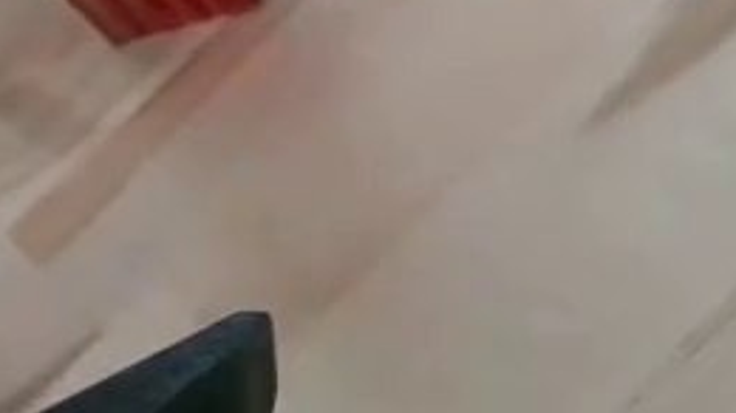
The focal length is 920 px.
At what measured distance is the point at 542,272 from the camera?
29.2cm

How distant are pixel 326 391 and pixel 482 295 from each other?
58mm

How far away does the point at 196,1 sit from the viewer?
11.12 inches

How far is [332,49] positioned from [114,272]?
0.323 feet

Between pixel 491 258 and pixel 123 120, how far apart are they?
0.125m

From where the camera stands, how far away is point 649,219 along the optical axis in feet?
0.953

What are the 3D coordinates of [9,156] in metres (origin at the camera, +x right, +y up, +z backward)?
(-0.111, 0.016, -0.306)

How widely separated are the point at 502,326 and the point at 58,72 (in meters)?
0.163

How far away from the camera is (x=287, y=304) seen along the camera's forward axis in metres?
0.298

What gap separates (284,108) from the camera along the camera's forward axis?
0.985 ft

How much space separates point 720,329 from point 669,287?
0.072 ft

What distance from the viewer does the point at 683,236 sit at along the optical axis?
0.949 ft

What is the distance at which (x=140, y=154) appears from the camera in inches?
11.93

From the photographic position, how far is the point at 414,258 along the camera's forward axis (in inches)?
11.63

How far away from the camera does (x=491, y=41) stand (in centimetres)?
29.6

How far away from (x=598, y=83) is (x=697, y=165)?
42mm

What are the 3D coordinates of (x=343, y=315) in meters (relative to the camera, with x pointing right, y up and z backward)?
(-0.007, -0.035, -0.297)

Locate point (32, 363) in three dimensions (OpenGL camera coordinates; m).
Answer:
(-0.103, -0.049, -0.303)
